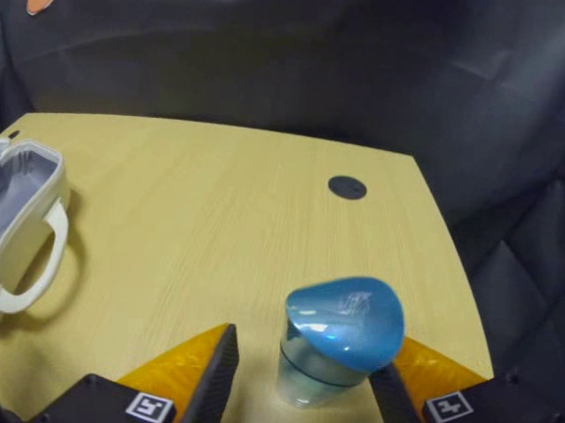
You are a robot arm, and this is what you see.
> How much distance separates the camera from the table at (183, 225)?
The table at (183, 225) has a depth from the camera of 36.6 cm.
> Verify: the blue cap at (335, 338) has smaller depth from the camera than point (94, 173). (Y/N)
Y.
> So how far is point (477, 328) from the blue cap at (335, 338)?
Straight-line distance, point (477, 328) to the blue cap at (335, 338): 29.3 cm.
